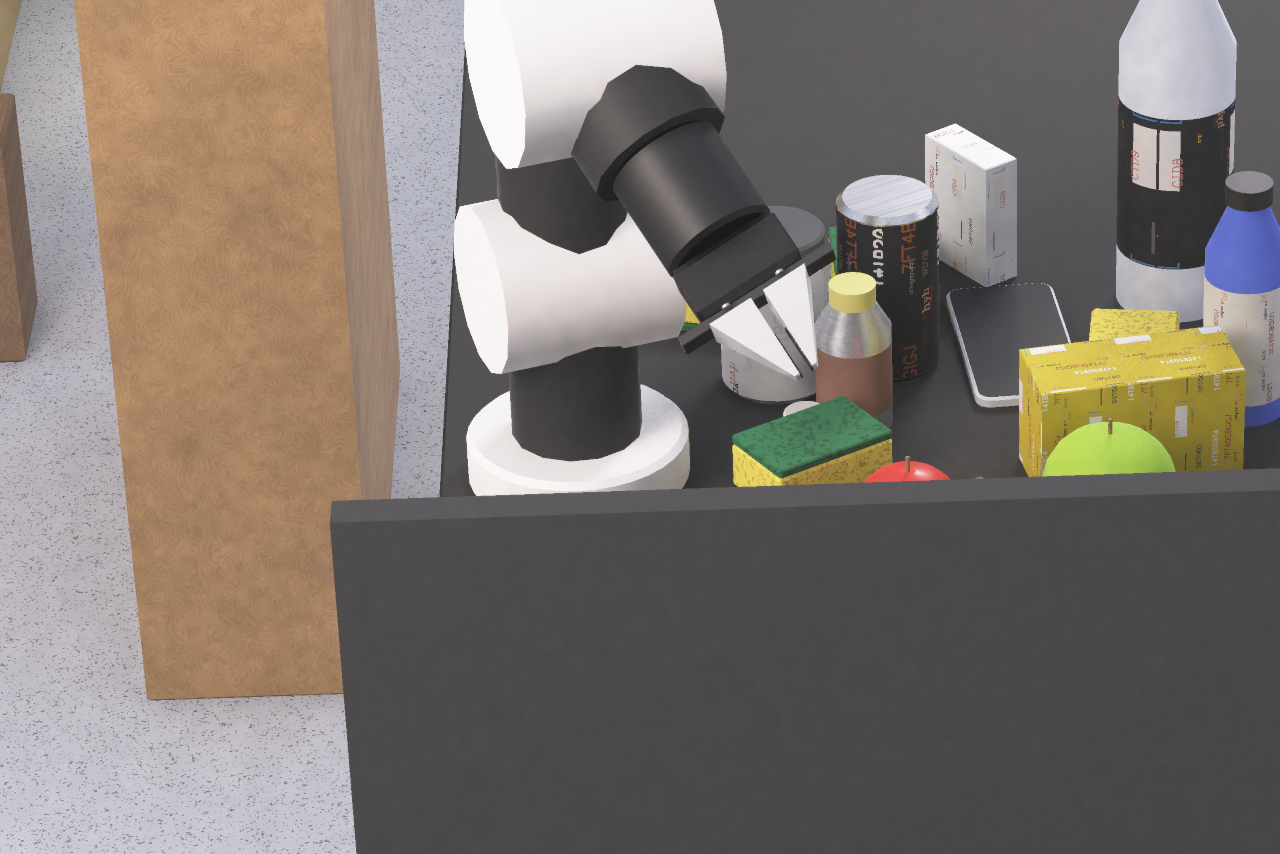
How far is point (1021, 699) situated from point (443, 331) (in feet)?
9.13

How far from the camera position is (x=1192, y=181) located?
3.24 meters

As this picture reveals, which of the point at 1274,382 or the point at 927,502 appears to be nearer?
the point at 927,502

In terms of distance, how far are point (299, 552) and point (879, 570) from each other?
216.3 cm

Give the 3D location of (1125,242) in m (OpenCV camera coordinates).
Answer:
(0.320, -0.122, 3.285)

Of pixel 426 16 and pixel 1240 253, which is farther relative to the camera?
pixel 426 16

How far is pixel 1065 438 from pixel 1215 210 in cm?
29.1

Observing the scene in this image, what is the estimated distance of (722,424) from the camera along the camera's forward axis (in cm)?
320.0

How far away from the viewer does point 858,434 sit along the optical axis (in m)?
3.11

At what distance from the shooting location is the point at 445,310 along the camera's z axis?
204.84 inches

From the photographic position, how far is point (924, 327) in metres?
3.22

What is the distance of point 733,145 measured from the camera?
353.5 centimetres

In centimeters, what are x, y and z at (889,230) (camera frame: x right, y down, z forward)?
(15.9, -12.5, 317.7)

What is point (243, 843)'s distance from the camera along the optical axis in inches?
172.64

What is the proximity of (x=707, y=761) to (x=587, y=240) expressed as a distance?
652 millimetres

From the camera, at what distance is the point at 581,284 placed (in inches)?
119.11

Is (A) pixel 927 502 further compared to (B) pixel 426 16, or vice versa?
(B) pixel 426 16

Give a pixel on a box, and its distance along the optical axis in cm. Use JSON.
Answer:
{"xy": [1140, 392], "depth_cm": 307.2}
